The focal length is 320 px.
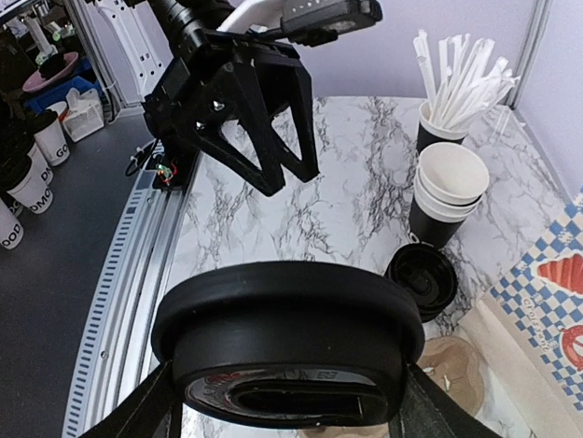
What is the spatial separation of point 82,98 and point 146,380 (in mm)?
843

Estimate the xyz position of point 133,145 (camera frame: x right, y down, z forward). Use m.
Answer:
(-0.346, -0.162, 0.637)

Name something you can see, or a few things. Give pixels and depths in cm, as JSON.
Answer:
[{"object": "black lid", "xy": [423, 279], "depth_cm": 36.8}]

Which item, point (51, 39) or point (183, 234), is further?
point (51, 39)

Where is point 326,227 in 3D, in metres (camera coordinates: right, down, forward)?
(0.052, 0.012, 0.474)

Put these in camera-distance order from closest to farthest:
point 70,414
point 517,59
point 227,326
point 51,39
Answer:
point 227,326 < point 70,414 < point 517,59 < point 51,39

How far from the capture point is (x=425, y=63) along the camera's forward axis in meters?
0.43

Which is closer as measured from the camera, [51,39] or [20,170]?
[20,170]

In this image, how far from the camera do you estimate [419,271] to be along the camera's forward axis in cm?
37.6

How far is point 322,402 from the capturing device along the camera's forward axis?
0.10m

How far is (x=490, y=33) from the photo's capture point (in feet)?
1.81

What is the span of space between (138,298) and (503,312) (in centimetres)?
47.2

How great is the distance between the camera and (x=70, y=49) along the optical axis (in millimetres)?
893

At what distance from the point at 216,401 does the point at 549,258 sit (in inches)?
10.36

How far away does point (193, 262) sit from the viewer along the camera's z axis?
453 millimetres

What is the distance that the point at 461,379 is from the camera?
30.4 cm

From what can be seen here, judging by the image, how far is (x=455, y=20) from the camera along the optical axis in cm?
54.6

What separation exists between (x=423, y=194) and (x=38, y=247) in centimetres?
66.2
